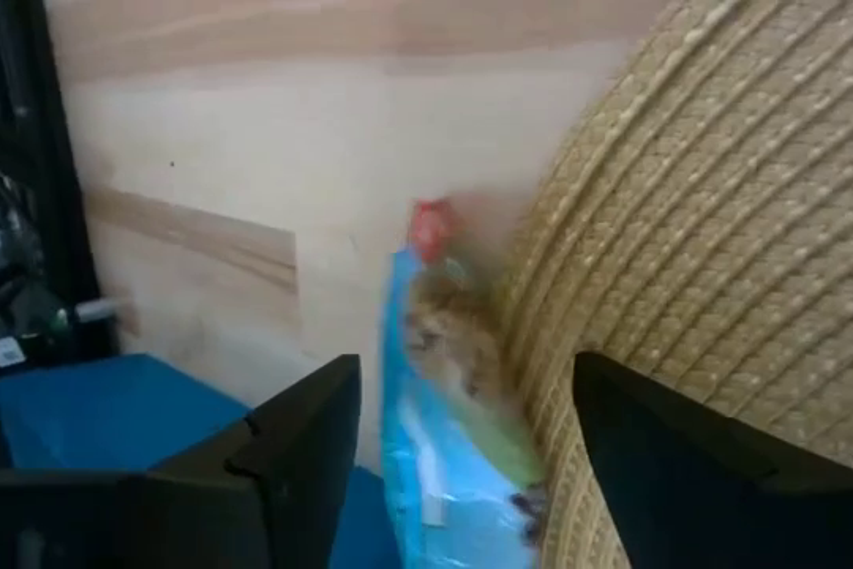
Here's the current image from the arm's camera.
The straight-line distance between the gripper tips and the small white label at (3, 348) is 339 millimetres.
